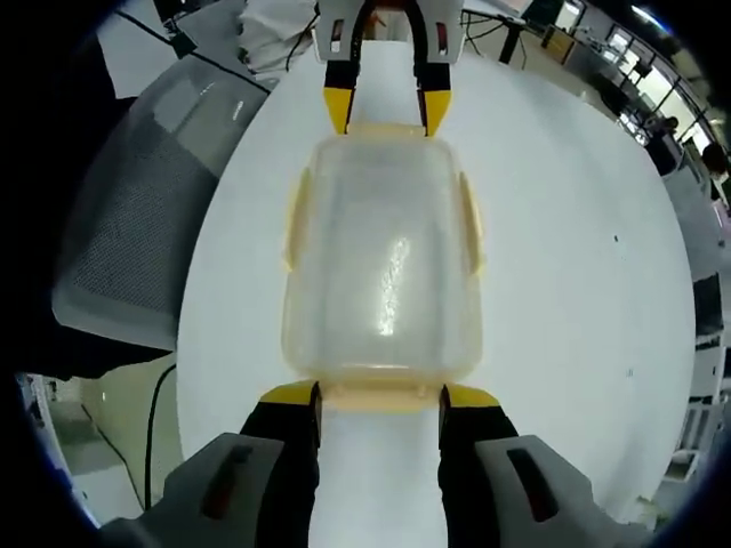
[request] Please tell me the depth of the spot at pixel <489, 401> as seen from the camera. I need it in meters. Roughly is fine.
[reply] 0.08 m.
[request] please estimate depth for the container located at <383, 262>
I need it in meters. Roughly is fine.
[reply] 0.19 m.
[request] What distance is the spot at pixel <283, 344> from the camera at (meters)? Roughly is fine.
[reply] 0.19 m.
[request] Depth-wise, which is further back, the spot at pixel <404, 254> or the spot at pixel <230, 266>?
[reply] The spot at pixel <230, 266>.
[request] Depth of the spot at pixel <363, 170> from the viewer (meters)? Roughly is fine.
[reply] 0.21 m.
